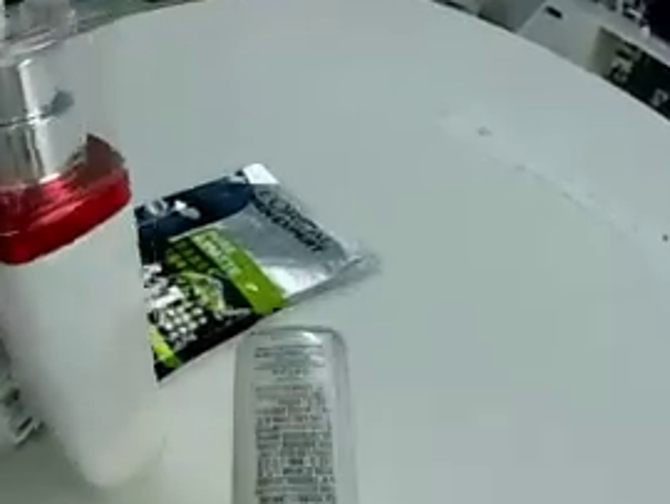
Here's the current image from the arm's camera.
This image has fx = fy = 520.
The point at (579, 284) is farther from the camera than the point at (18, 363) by 20.9 centimetres.
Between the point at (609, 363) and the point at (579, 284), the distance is 6.9 centimetres.
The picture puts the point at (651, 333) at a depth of 31.5 centimetres.
